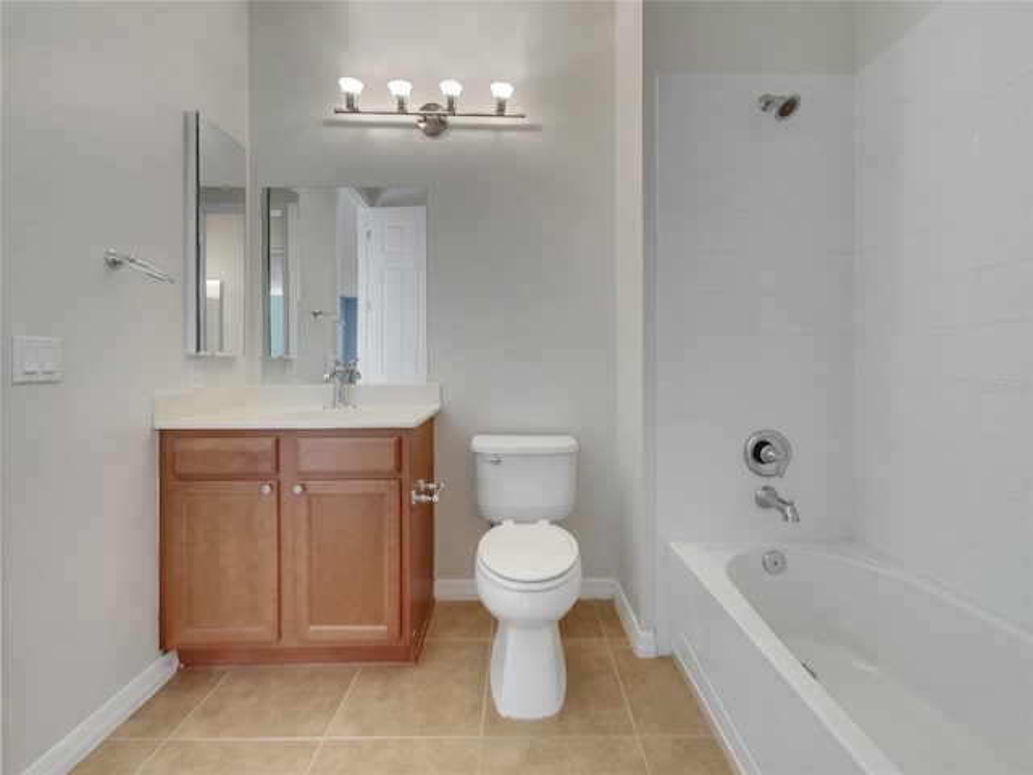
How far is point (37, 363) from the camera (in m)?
1.26
